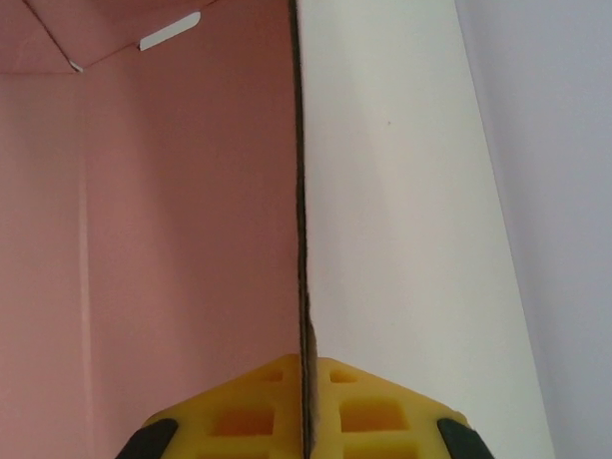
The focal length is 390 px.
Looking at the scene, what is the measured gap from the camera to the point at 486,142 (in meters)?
0.456

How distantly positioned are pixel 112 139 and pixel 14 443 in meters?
0.130

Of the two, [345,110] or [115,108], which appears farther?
[345,110]

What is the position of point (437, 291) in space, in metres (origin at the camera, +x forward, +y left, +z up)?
(0.350, -0.118, -0.056)

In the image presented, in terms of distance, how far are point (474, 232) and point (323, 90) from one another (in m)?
0.231

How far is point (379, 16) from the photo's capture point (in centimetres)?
32.1

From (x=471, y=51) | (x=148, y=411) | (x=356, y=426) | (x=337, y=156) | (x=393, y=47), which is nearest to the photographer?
(x=356, y=426)

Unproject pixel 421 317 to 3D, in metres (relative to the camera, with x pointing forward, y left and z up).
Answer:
(0.331, -0.098, -0.075)

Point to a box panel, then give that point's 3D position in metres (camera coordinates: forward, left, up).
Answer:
(182, 207), at (0.187, 0.060, 0.011)

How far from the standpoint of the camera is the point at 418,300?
329 mm

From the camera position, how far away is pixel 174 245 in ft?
0.610

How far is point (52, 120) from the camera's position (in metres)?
0.165

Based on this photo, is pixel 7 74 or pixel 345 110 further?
pixel 345 110

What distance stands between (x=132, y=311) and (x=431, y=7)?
0.382 metres

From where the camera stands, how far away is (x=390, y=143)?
319 mm

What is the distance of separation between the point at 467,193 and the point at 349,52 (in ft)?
0.638

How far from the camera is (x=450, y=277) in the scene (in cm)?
36.5

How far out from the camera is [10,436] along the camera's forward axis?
0.485 feet
